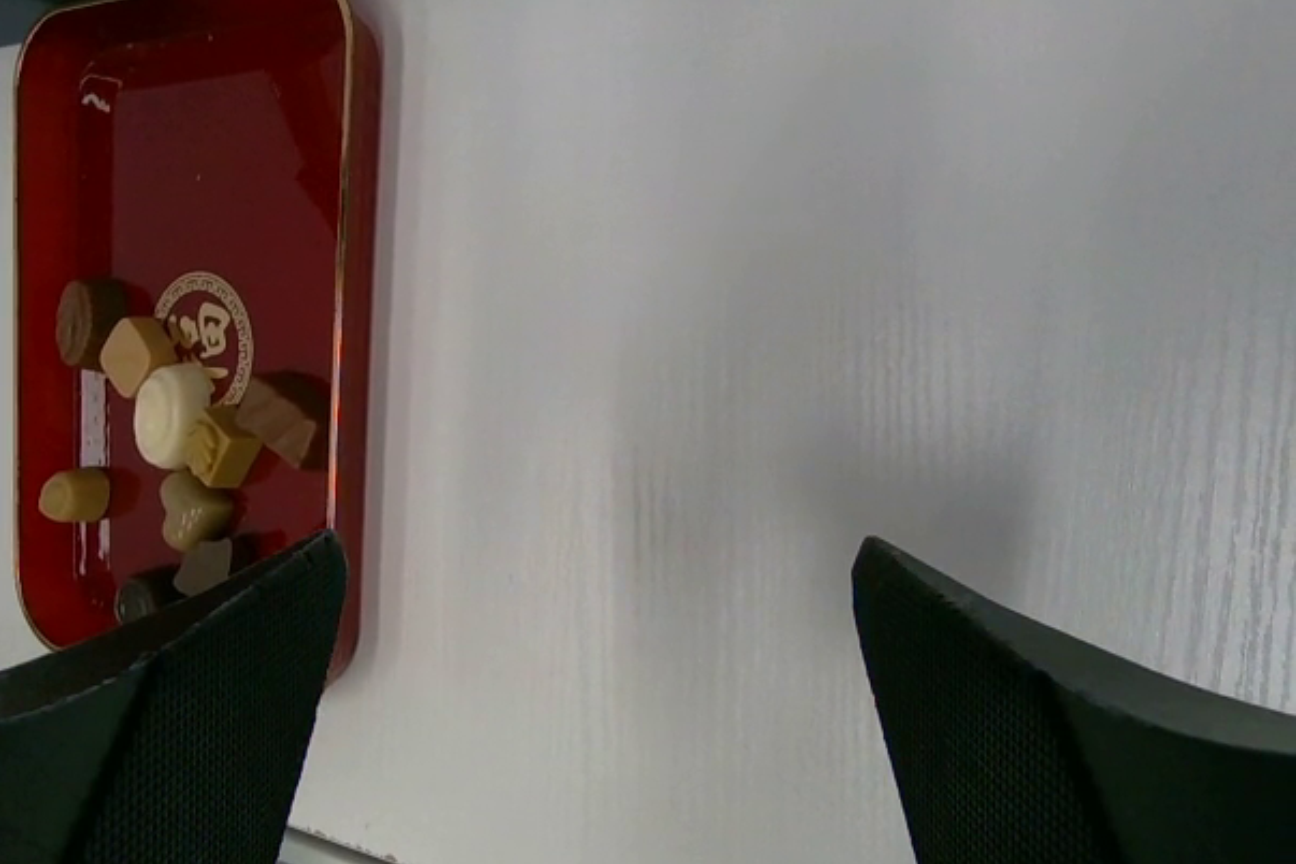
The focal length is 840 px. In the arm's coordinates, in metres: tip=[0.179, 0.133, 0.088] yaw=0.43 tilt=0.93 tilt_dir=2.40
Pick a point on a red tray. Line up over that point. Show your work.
Red tray: at (200, 117)
Going straight down, the gripper lands at: (739, 512)
Error right in the image: about -0.196 m
Error up in the image: about 0.129 m
Image right, in the arm's axes = (cos(yaw), sin(yaw)) = (cos(0.43), sin(0.43)) = (0.909, 0.417)
Image up, in the arm's axes = (-sin(yaw), cos(yaw)) = (-0.417, 0.909)
Move = error right * image right + error up * image up = -0.196 * (0.909, 0.417) + 0.129 * (-0.417, 0.909) = (-0.232, 0.036) m
New position = tip + move = (0.179, 0.133) + (-0.232, 0.036) = (-0.053, 0.169) m
Distance to move = sqrt((-0.232)^2 + 0.036^2) = 0.235 m
Lined up to begin with (within 0.02 m)? 0.235 >= 0.02, so no
